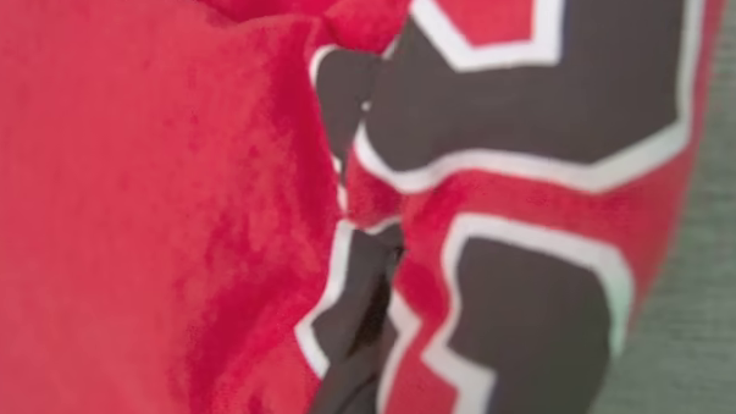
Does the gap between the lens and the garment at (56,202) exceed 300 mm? no
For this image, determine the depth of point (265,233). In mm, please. about 124 mm
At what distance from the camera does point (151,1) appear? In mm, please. about 131 mm
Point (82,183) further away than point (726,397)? yes
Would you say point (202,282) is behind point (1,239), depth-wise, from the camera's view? no
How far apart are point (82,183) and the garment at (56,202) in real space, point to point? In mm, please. about 9 mm
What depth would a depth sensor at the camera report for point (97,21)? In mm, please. about 136 mm
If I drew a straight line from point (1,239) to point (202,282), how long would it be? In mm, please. about 57 mm
